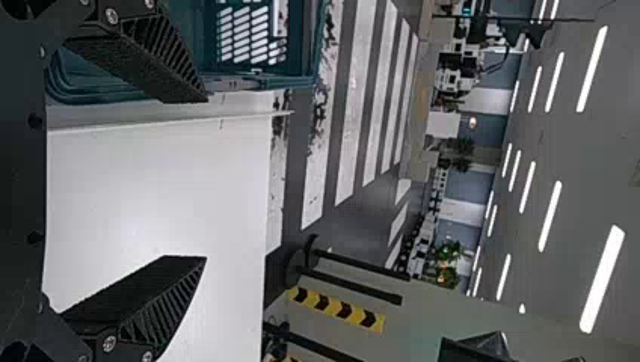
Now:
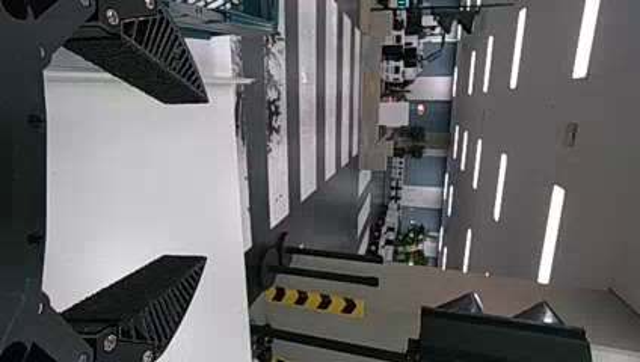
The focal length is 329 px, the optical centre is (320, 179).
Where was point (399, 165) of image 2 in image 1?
[442, 176]
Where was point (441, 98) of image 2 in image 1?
[497, 112]
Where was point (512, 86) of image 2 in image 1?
[579, 110]
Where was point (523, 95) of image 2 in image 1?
[590, 122]
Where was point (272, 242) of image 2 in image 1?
[301, 242]
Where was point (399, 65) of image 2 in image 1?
[455, 75]
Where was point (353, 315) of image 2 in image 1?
[372, 330]
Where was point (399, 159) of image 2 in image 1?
[443, 170]
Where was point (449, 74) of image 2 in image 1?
[508, 87]
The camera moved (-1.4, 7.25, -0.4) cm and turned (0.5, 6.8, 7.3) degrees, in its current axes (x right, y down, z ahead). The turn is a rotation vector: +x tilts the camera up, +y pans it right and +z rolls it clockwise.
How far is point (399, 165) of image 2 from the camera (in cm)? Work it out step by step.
Match in image 1: (442, 176)
Lens distortion: small
Corrected for the turn = (442, 176) rotated by (-0.5, -6.8, -7.3) degrees = (398, 166)
Parallax in x = 398 − 399 = -1 px, too small to triangulate
Estimated depth ≈ 1399.5 cm
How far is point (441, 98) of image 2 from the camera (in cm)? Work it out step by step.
Match in image 1: (497, 112)
Lens distortion: small
Corrected for the turn = (497, 112) rotated by (-0.5, -6.8, -7.3) degrees = (440, 100)
Parallax in y = 100 − 98 = 2 px, too small to triangulate
Estimated depth ≈ 1306.4 cm
